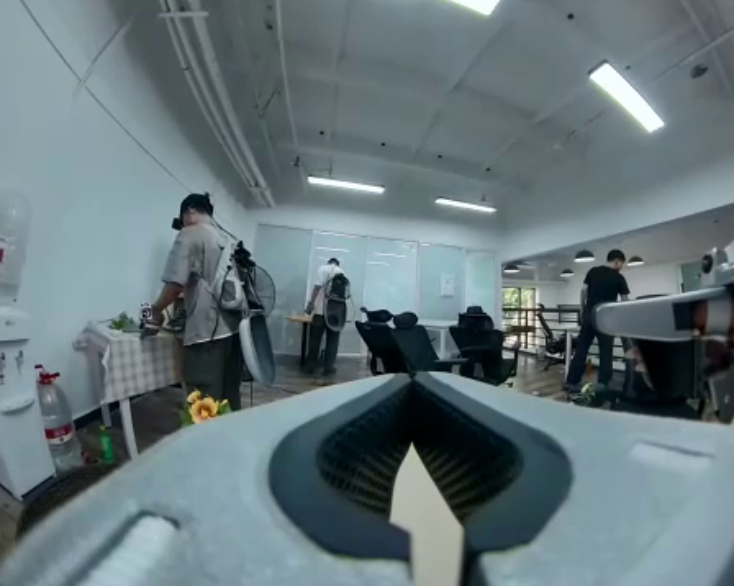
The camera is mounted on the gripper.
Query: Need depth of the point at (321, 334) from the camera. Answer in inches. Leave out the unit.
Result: 148.0
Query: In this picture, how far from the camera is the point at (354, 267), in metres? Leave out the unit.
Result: 4.816
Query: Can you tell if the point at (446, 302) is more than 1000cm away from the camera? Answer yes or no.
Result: No.
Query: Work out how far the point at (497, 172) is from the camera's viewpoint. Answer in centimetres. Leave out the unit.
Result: 408.4
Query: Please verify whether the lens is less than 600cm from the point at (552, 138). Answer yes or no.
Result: Yes.
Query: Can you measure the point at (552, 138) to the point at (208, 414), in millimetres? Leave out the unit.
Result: 4587
